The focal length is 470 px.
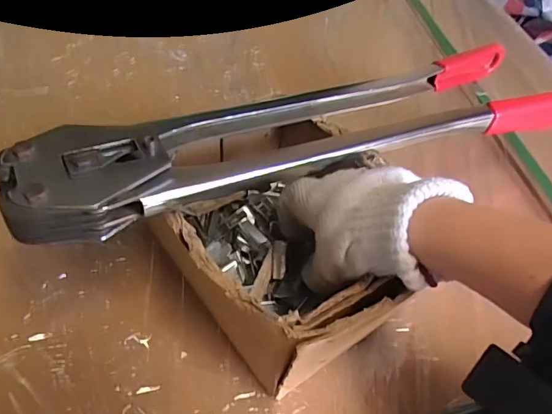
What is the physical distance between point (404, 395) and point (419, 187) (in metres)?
0.163

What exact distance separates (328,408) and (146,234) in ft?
0.674

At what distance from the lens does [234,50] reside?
0.616 m

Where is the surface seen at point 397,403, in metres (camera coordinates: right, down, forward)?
(0.086, 0.140, 0.335)

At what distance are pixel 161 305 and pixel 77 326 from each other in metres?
0.063

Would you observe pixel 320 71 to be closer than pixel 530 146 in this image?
No

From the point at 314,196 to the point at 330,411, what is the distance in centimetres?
14.9

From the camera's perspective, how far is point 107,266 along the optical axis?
0.380 m

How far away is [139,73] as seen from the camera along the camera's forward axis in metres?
0.546

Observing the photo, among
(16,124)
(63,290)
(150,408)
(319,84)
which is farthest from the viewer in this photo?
(319,84)

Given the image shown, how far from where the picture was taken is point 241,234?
15.13 inches

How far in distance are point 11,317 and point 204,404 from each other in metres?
0.157

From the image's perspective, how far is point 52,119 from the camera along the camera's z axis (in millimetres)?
483

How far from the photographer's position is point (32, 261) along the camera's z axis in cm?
36.7

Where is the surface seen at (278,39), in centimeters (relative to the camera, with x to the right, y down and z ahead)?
(0.4, -23.4, 65.1)

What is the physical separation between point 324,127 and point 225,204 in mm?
106

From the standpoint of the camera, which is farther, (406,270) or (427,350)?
(427,350)

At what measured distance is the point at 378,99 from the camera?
43.8 centimetres

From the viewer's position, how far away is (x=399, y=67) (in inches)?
24.24

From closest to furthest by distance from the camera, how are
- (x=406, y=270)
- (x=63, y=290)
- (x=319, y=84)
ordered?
1. (x=406, y=270)
2. (x=63, y=290)
3. (x=319, y=84)

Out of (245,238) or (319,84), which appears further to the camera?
(319,84)

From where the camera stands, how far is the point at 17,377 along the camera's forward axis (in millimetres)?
301

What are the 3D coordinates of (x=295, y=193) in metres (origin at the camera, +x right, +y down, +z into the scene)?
(0.014, -0.010, 0.339)
